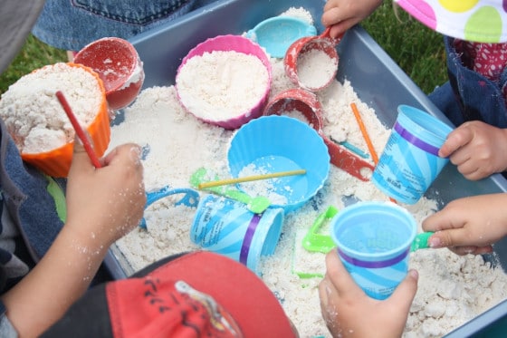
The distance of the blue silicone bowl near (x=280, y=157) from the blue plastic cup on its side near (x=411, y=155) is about 202 millimeters.
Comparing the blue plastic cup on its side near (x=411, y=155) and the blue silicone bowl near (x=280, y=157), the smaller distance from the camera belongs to the blue plastic cup on its side.
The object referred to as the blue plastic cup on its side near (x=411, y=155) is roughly 97 millimeters long.
